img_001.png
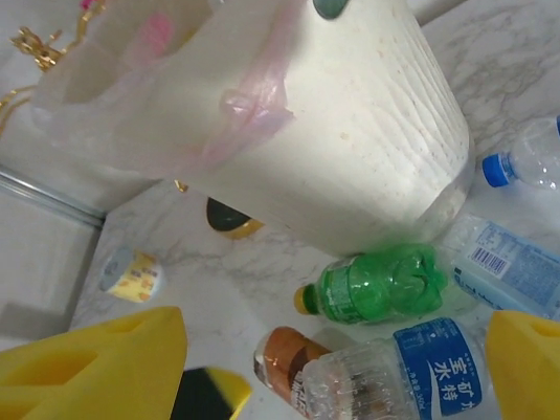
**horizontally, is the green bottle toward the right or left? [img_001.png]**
right

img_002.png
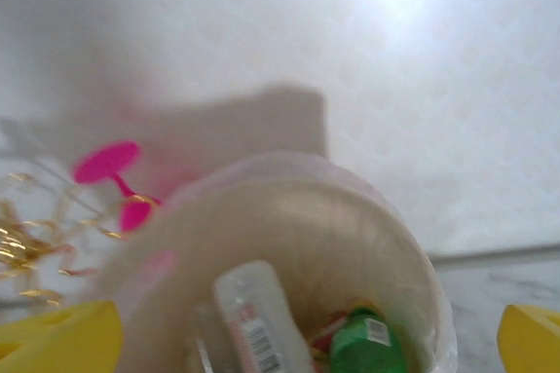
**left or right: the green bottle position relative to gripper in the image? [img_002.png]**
right

